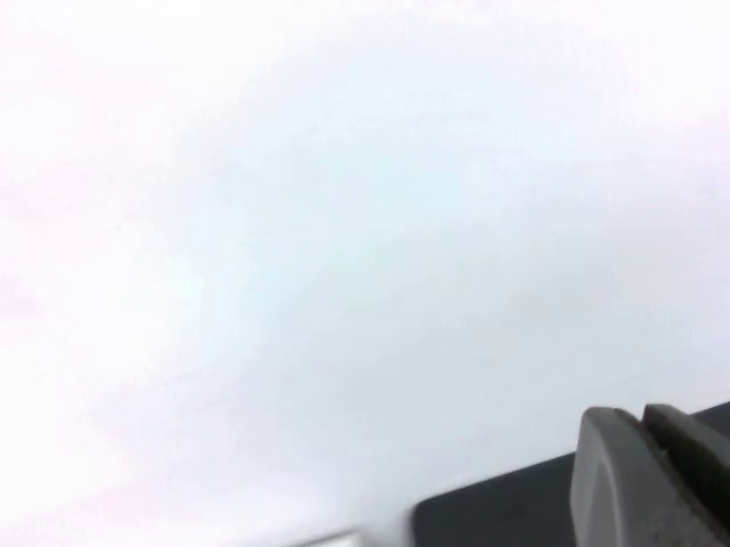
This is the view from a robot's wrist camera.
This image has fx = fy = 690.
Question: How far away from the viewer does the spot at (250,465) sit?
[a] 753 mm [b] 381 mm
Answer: a

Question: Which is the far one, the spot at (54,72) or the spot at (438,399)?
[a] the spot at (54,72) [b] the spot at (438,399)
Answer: b

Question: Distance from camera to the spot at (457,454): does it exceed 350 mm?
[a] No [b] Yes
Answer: b

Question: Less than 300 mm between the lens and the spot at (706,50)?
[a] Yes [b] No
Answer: b

